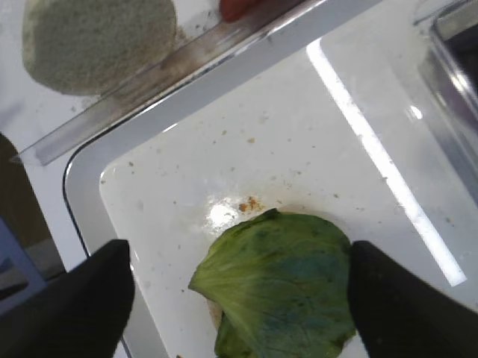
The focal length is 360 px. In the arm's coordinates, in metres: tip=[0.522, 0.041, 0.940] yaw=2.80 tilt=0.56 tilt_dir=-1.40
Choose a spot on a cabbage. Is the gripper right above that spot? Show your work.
Cabbage: pixel (274, 271)
Where the gripper would land: (285, 242)
Gap right in the image ≈ -0.006 m
Gap up in the image ≈ -0.016 m
Image right, in the arm's axes = (cos(yaw), sin(yaw)) = (cos(2.80), sin(2.80)) = (-0.942, 0.335)
Image up, in the arm's axes = (-sin(yaw), cos(yaw)) = (-0.335, -0.942)
Move = gap right · image right + gap up · image up = -0.006 · (-0.942, 0.335) + (-0.016) · (-0.335, -0.942) = (0.011, 0.013) m
Target = tip + move = (0.522, 0.041) + (0.011, 0.013) = (0.533, 0.054) m
Length of the move = √(0.011² + 0.013²) = 0.017 m
Lined up (within 0.02 m)? 0.017 < 0.02, so yes
